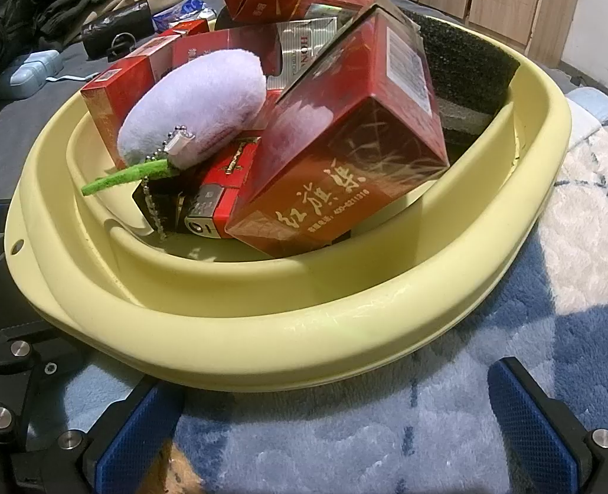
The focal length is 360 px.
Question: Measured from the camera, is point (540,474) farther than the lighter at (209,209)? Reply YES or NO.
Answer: NO

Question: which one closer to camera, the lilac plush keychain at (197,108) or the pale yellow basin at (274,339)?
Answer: The pale yellow basin

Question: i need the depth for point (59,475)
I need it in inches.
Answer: Roughly 2.1 inches

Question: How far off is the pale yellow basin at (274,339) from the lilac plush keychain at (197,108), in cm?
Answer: Roughly 7.5 centimetres

